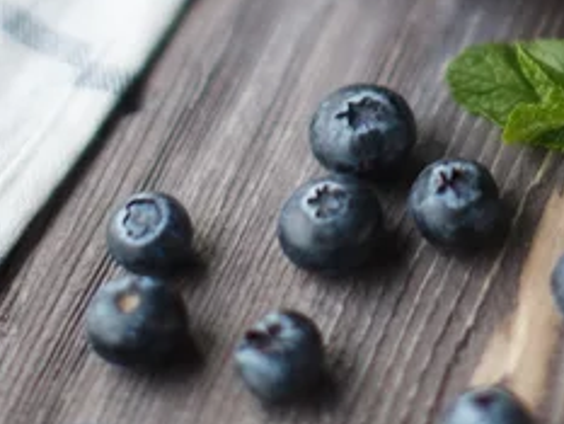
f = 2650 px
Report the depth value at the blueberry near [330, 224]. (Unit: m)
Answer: roughly 0.379 meters
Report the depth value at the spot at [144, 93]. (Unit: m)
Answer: roughly 0.417 meters
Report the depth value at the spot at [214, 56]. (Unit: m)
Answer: roughly 0.420 meters
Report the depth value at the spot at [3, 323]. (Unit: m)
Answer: roughly 0.386 meters
